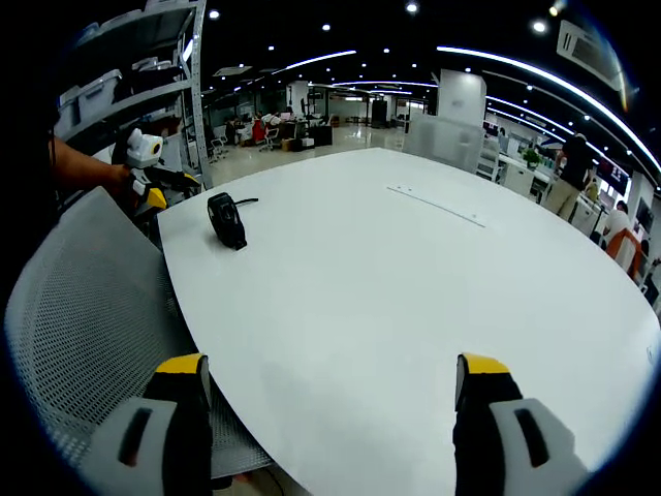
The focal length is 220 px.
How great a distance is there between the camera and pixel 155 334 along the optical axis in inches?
7.25

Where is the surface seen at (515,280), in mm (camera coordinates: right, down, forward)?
(335, 47, 299)

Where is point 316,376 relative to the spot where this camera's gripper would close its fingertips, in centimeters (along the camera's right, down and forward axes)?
(-2.2, 6.1, 7.0)

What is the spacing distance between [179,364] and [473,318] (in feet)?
1.042

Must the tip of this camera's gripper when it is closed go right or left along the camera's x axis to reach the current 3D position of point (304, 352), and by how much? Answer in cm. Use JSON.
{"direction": "left", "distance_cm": 3.7}

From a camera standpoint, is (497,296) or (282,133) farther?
(282,133)

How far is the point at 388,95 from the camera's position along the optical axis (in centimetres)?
511.9

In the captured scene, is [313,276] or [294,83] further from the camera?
[294,83]

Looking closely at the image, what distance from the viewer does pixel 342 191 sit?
57.1 cm

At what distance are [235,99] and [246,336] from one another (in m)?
7.167

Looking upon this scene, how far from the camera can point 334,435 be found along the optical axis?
0.146 metres

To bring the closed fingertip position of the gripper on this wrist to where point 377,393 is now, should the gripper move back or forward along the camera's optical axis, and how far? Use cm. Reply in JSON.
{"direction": "forward", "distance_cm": 5.5}

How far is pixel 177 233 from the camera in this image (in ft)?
1.358

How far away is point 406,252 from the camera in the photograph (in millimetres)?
359

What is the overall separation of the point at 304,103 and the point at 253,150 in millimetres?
1954

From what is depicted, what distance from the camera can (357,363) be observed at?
0.683ft

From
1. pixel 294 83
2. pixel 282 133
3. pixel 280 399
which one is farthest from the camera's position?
pixel 294 83

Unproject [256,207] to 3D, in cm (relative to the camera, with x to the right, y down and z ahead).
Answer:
(-19.0, -11.7, 50.0)

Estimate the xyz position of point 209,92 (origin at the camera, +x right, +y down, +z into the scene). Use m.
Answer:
(-3.685, -4.785, 4.265)

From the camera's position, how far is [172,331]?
8.89 inches

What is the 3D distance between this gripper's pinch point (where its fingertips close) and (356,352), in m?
0.104

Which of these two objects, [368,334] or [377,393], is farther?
[368,334]

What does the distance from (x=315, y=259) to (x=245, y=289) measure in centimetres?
11.8

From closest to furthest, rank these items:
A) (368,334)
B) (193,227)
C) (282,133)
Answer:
1. (368,334)
2. (193,227)
3. (282,133)

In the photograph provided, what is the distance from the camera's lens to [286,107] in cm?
513.8

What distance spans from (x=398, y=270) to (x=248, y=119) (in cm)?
659.7

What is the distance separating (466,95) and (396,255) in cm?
691.1
